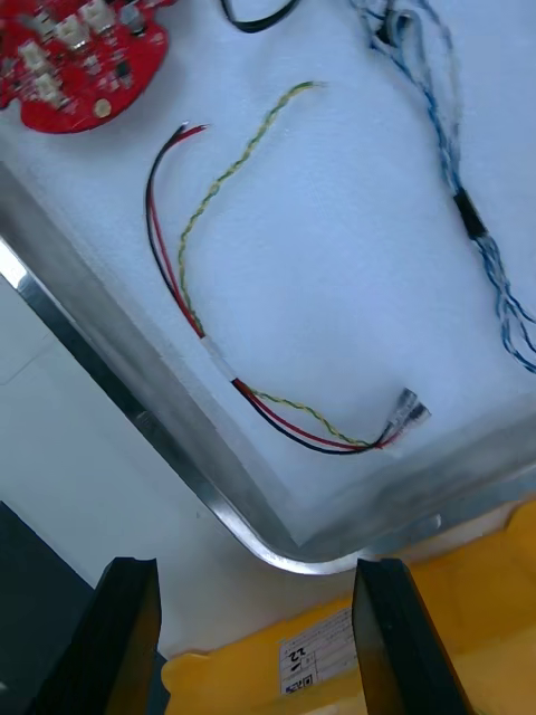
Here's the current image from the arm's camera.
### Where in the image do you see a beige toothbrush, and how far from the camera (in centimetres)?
I can't see the beige toothbrush here.

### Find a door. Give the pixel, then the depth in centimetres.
I don't see a door.

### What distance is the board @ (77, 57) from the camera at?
Somewhere near 15.3 cm.

